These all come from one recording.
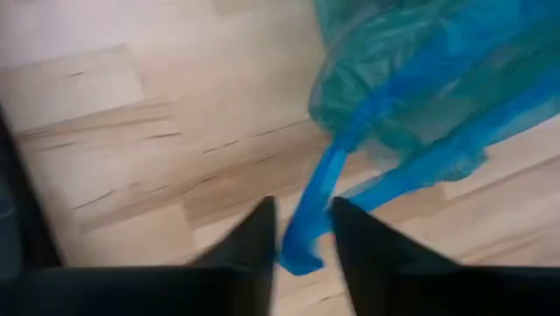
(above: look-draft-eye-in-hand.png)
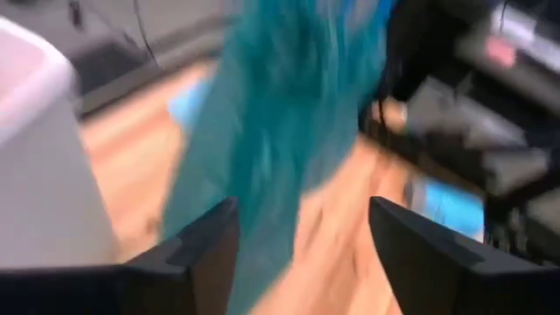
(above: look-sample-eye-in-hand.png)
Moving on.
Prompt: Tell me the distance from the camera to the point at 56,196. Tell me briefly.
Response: 215 mm, roughly.

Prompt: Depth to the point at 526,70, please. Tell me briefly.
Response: It's 741 mm away.

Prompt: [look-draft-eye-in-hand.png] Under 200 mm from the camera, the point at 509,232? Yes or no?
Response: no

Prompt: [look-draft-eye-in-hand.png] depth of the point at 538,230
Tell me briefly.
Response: It's roughly 334 mm from the lens.

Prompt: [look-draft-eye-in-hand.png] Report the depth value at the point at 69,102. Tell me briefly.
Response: Estimated at 215 mm.

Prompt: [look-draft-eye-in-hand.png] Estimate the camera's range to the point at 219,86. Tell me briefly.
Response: I'd say 241 mm.

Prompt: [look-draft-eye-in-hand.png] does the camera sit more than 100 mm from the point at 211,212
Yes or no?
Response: yes

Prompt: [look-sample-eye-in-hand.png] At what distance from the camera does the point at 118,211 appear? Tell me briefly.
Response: Depth: 419 mm.

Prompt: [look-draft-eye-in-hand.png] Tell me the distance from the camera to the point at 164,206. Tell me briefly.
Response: That's 235 mm.

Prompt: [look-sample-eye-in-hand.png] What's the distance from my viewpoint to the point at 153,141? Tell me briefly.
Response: It's about 502 mm away.

